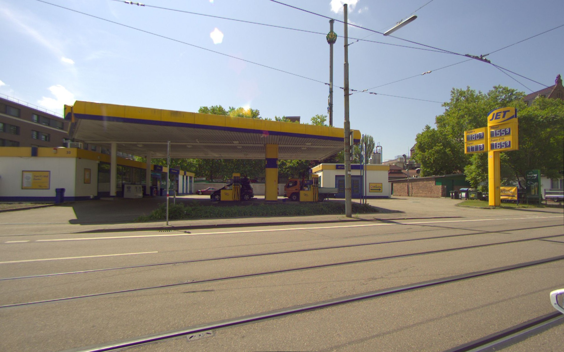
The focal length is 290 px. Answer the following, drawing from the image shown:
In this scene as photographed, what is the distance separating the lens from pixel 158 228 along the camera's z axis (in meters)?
11.1

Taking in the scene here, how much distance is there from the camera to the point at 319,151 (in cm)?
3073

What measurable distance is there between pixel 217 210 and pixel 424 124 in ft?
147

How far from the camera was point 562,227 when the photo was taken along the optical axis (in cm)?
1145

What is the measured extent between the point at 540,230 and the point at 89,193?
85.7 feet

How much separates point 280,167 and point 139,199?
96.1ft

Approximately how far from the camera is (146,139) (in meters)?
23.2

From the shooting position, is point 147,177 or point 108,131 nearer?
point 108,131

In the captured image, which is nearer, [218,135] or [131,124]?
[131,124]

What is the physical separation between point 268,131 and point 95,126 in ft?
36.5

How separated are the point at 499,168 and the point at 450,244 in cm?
2662

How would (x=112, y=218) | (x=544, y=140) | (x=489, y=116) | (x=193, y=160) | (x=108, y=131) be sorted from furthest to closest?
(x=193, y=160)
(x=544, y=140)
(x=489, y=116)
(x=108, y=131)
(x=112, y=218)

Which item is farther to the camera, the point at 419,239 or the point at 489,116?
the point at 489,116

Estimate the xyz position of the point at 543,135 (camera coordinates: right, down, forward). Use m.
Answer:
(27.09, -4.30, 30.17)

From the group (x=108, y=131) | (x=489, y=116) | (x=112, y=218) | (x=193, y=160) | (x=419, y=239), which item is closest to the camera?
(x=419, y=239)

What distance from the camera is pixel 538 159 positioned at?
30689mm

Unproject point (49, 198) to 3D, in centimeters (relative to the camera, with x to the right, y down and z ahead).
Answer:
(-1576, 130, 1946)

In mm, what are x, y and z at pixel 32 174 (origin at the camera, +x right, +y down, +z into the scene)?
(-16920, -261, 19462)

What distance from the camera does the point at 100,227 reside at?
10542mm

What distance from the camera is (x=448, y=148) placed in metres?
47.6

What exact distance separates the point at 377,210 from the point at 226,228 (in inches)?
424

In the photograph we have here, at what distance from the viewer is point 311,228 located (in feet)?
33.7

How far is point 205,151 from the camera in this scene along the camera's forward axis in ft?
104
